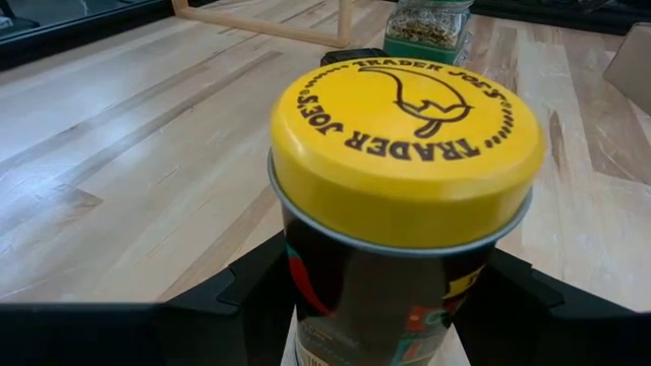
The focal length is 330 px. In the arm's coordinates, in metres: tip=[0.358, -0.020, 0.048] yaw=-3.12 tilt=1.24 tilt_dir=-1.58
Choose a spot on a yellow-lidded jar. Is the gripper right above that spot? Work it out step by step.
Yellow-lidded jar: pixel (408, 153)
Going straight down, the gripper lands at: (358, 244)
Offset right in the image ≈ -0.002 m
Offset up in the image ≈ -0.029 m (measured parallel to the ground, though from here the point appears above the landing spot)
Image right, in the arm's axes = (cos(yaw), sin(yaw)) = (cos(-3.12), sin(-3.12)) = (-1.000, -0.022)
Image up, in the arm's axes = (-sin(yaw), cos(yaw)) = (0.022, -1.000)
Move = offset right × image right + offset up × image up = -0.002 × (-1.000, -0.022) + (-0.029) × (0.022, -1.000) = (0.001, 0.029) m
New position = tip + move = (0.358, -0.020) + (0.001, 0.029) = (0.359, 0.009) m
Distance to move = √(0.001² + 0.029²) = 0.029 m
Lined up (within 0.02 m)? 0.029 ≥ 0.02, so no
